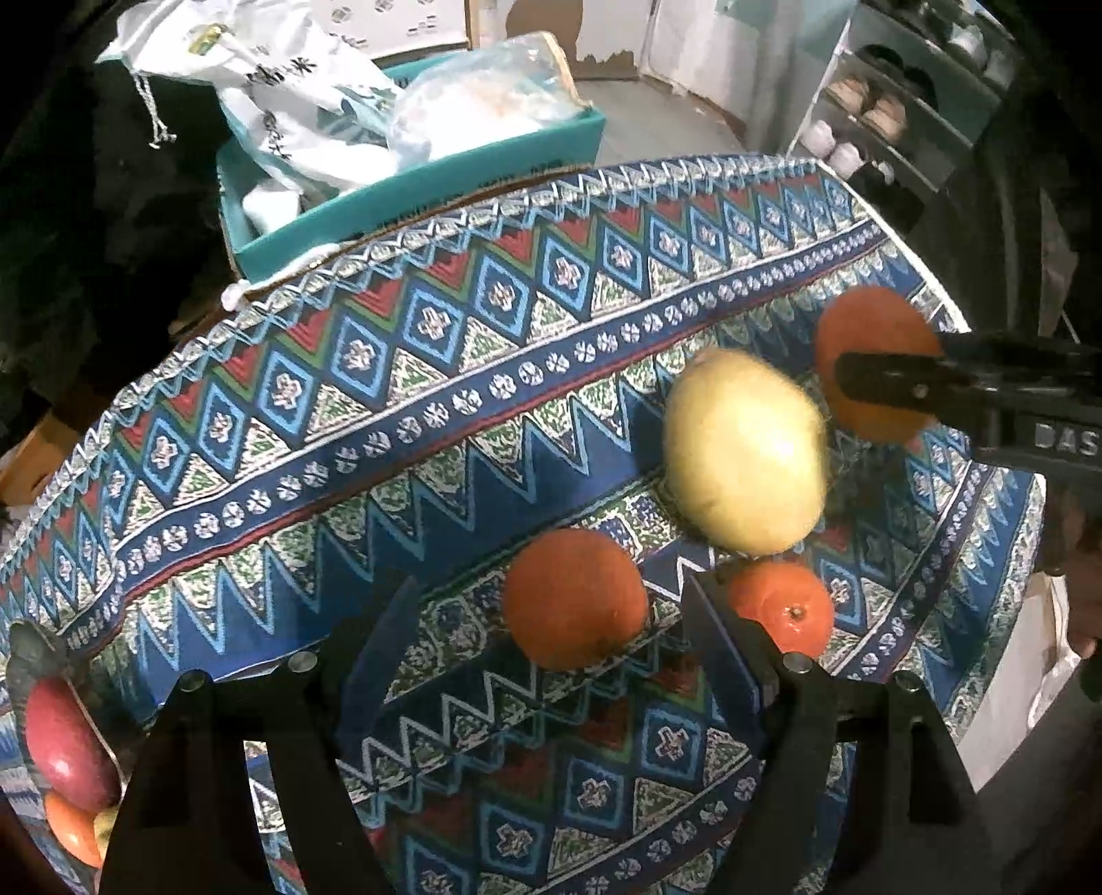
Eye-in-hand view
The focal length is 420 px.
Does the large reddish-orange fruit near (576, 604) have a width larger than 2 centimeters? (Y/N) Y.
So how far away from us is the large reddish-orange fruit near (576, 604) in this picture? 116 millimeters.
